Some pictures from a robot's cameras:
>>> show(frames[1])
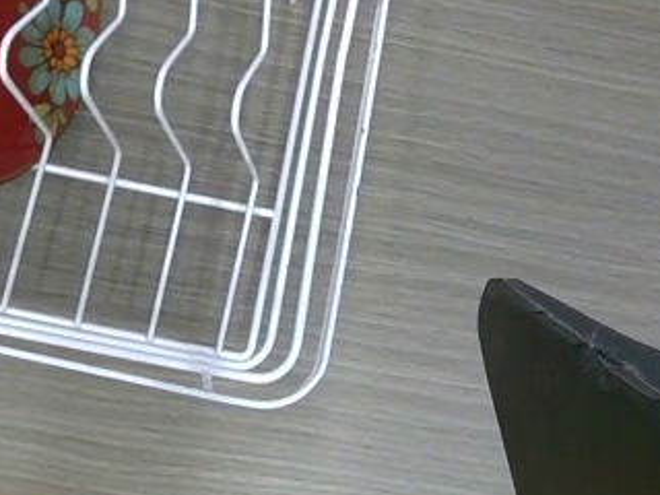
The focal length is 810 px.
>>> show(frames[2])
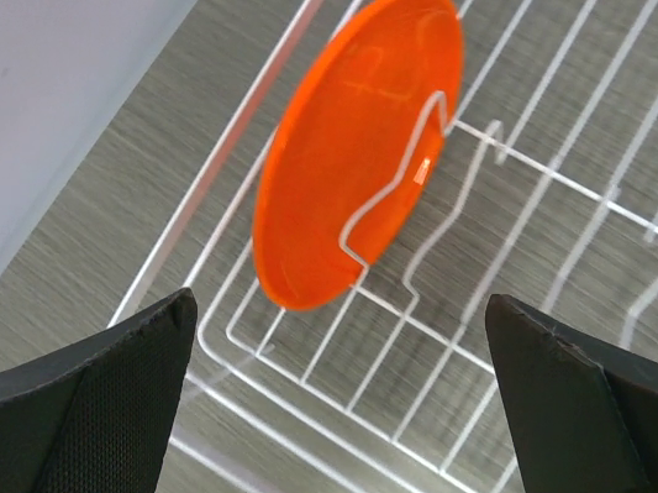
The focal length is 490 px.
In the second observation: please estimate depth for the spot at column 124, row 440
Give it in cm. 10.3
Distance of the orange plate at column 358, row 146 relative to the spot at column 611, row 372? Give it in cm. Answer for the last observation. 14.3
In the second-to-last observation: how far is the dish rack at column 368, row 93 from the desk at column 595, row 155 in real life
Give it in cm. 11.6
